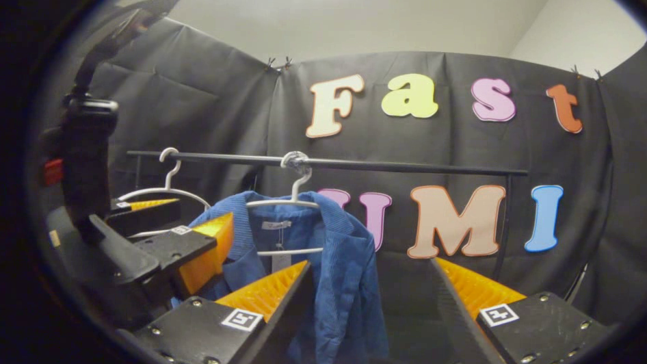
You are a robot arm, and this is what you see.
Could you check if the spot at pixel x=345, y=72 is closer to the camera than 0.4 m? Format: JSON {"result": false}
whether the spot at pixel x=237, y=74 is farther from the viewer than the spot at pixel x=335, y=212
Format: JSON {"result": true}
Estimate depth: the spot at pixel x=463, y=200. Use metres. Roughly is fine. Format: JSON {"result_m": 0.62}
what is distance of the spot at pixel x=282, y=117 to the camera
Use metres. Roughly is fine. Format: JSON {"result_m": 1.02}
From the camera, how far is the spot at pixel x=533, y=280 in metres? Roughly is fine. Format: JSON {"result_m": 0.45}
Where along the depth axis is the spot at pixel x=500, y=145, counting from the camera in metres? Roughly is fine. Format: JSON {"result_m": 0.57}
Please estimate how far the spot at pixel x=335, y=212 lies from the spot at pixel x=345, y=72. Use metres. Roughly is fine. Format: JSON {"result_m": 0.86}
